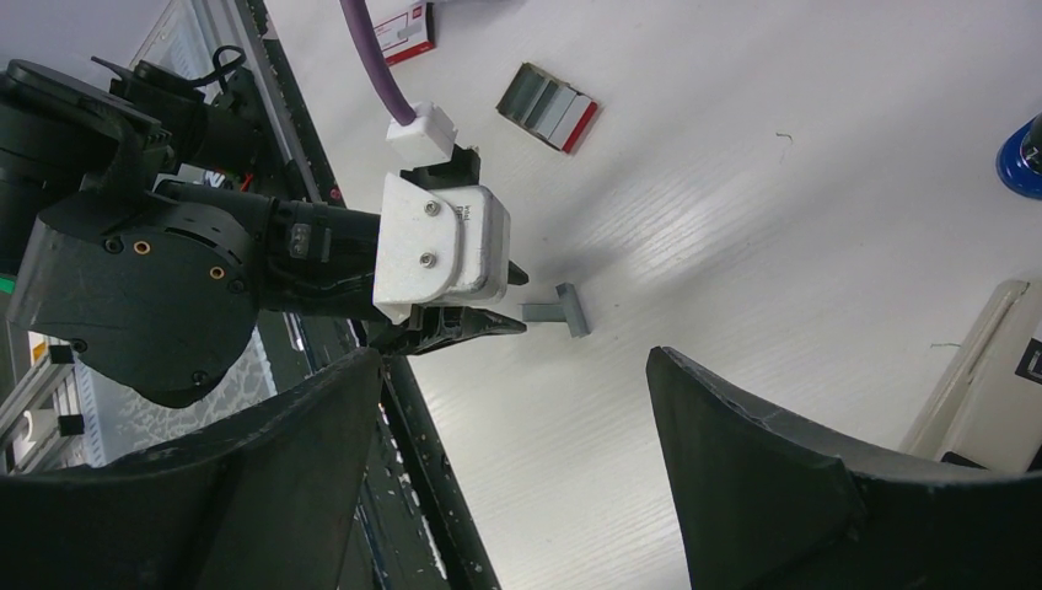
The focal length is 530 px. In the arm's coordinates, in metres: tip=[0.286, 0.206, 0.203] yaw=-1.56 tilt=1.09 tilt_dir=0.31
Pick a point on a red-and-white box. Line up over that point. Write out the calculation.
Red-and-white box: pixel (403, 30)
Going straight down, the gripper lands at: (678, 359)
Gap right in the picture ≈ -0.214 m
Gap up in the picture ≈ 0.278 m
Picture right, in the arm's axes = (cos(yaw), sin(yaw)) = (cos(-1.56), sin(-1.56)) = (0.011, -1.000)
Picture up, in the arm's axes = (-sin(yaw), cos(yaw)) = (1.000, 0.011)
Move = gap right × picture right + gap up × picture up = -0.214 × (0.011, -1.000) + 0.278 × (1.000, 0.011) = (0.276, 0.217) m
New position = tip + move = (0.286, 0.206) + (0.276, 0.217) = (0.562, 0.423) m
Distance to move = √(0.276² + 0.217²) = 0.351 m
Lined up already (within 0.02 m)? 0.351 ≥ 0.02, so no
